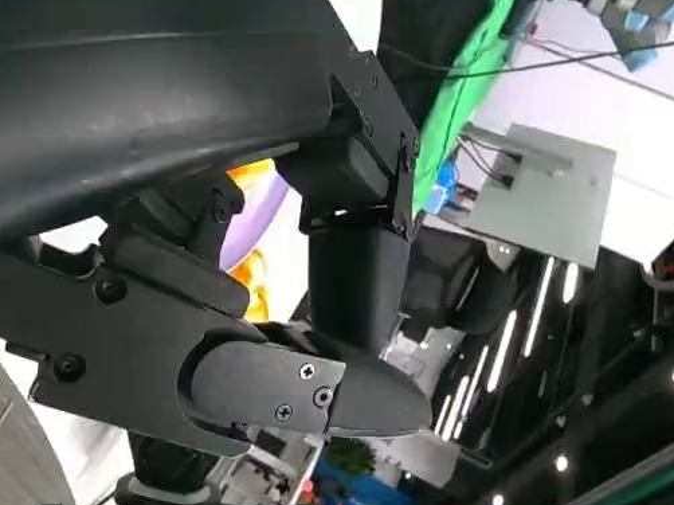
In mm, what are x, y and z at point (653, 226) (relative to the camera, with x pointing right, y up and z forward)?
(1384, 115, 2295)

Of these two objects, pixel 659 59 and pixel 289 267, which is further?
pixel 659 59

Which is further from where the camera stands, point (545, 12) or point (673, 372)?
point (673, 372)

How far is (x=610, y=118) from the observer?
2.143 metres

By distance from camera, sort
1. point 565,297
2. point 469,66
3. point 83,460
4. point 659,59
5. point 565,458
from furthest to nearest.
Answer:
point 565,297, point 565,458, point 659,59, point 469,66, point 83,460

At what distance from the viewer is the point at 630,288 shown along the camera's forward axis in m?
4.854

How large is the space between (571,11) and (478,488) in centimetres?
484.7

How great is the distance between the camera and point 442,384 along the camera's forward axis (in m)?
5.720

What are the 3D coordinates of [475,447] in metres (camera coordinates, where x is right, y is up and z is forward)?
(1.454, -2.057, 5.462)

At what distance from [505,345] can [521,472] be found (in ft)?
4.395

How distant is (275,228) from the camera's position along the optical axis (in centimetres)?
60.2

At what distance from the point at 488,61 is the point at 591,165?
26.91 inches

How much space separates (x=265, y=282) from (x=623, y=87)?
2.051m

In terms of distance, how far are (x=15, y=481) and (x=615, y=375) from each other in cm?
410.2

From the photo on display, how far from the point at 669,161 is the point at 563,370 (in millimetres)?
3366

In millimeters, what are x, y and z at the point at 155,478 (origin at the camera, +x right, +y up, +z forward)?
(-130, -163, 372)

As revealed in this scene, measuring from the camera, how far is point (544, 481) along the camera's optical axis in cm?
424.5

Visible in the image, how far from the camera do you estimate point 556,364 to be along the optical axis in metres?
5.278

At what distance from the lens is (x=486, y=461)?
541.1 centimetres

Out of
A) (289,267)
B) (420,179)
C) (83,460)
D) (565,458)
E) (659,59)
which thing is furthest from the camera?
(565,458)

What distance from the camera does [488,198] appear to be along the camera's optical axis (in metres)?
1.542

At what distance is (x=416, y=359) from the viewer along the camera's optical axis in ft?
19.358
